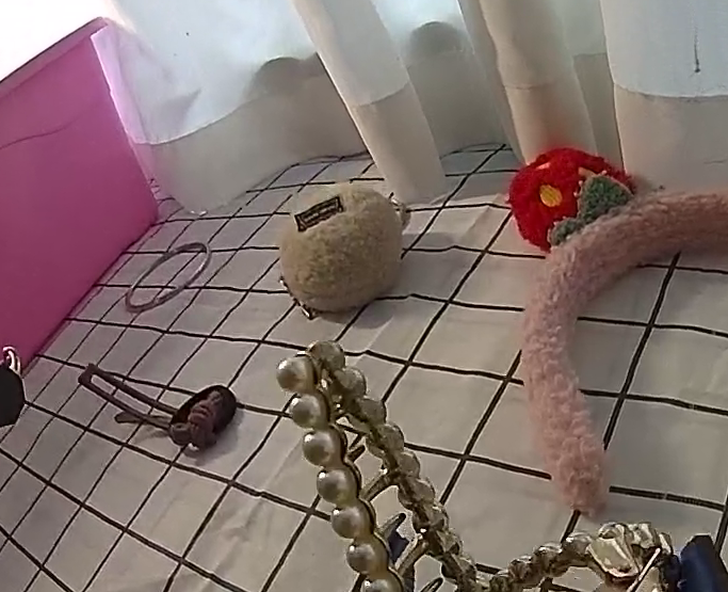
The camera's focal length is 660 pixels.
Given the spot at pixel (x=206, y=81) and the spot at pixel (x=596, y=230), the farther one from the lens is the spot at pixel (x=206, y=81).
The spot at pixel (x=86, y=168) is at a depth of 50 cm.
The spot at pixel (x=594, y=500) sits 19 cm from the camera.
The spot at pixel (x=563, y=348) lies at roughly 22 cm from the camera.
